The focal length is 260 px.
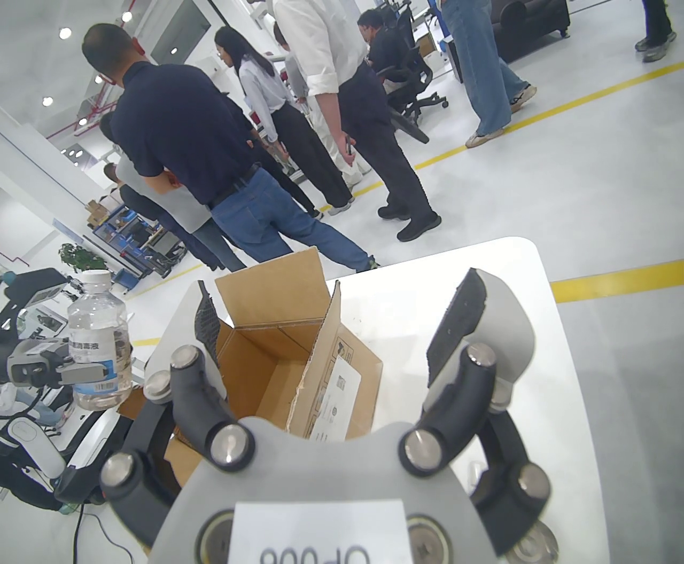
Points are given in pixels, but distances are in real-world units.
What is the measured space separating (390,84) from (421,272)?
291.9 centimetres

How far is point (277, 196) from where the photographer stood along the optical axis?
1251mm

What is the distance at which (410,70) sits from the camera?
246.3 cm

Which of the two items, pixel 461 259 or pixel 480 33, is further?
pixel 480 33

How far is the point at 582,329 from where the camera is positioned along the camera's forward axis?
86.6 cm

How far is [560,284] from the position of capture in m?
1.01

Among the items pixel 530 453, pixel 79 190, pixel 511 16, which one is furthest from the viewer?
pixel 79 190

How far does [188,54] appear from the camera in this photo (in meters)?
5.09

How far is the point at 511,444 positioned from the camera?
68mm

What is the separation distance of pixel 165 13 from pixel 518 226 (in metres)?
6.94

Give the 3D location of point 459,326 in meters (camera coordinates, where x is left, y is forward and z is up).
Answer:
(-0.045, 0.088, -0.019)

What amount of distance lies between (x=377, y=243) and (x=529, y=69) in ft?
8.61

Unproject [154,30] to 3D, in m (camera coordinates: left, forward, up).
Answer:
(3.397, 4.592, 4.760)

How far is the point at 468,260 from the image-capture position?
0.53 metres

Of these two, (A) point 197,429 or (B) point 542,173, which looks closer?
(A) point 197,429

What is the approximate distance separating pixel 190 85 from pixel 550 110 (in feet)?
8.02

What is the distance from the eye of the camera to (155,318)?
3.63 metres

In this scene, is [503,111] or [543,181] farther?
[503,111]

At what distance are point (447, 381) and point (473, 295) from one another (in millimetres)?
34

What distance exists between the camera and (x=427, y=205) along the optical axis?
5.283ft

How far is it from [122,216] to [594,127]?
6358 millimetres

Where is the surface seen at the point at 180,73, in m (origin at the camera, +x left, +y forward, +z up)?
(0.585, 0.963, 0.787)

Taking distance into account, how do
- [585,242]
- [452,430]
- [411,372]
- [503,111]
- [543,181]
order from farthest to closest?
[503,111]
[543,181]
[585,242]
[411,372]
[452,430]
